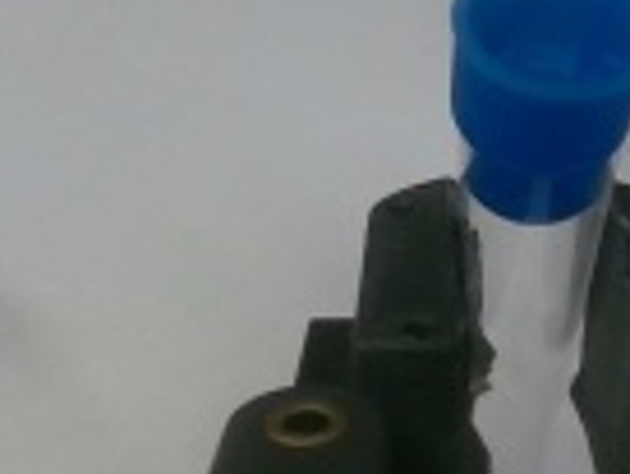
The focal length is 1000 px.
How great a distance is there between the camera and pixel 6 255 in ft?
0.945

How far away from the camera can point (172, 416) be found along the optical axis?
9.90 inches

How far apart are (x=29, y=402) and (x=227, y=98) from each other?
111 mm

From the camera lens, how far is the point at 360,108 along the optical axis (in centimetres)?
30.9

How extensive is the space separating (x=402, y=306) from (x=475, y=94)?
0.020 m

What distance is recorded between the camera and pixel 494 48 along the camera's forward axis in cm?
6.7

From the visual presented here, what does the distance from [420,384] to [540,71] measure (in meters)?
0.025

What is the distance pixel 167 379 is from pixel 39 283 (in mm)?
50

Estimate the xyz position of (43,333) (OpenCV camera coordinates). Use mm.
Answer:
(-69, 25, 270)

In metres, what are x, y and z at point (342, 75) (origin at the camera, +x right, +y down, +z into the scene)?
(0.010, -0.051, 0.318)

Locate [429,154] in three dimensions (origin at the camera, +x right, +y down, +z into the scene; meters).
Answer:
(0.035, -0.025, 0.295)

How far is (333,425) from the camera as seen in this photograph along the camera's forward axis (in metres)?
0.070

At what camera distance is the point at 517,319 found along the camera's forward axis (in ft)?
0.277

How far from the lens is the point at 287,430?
0.071 m

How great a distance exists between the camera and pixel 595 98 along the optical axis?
0.062 metres

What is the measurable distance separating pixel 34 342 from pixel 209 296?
46 millimetres

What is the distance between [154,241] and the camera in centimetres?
28.6

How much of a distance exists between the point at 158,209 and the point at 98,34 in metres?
0.082
